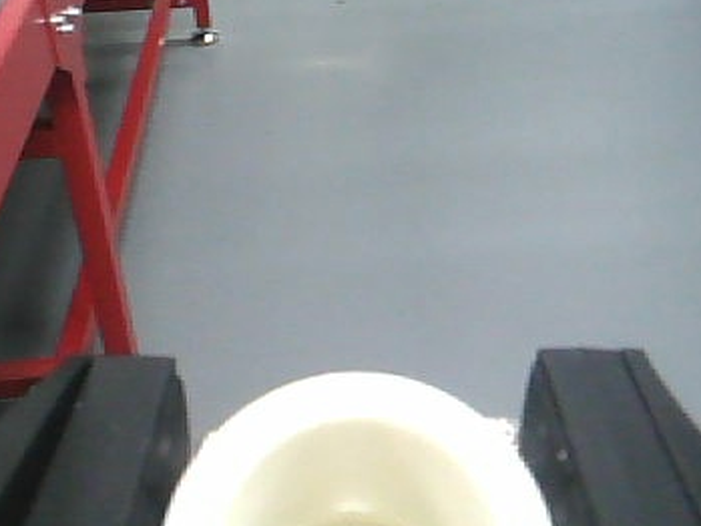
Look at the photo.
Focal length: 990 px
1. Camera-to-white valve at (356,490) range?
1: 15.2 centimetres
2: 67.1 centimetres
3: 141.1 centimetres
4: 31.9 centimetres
1
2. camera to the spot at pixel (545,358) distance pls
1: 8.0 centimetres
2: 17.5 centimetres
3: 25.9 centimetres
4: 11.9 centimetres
4
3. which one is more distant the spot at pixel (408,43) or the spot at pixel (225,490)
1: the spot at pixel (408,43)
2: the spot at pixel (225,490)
1
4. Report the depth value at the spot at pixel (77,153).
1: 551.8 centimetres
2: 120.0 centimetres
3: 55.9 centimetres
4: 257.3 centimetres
2
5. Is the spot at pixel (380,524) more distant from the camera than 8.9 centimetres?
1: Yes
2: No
1
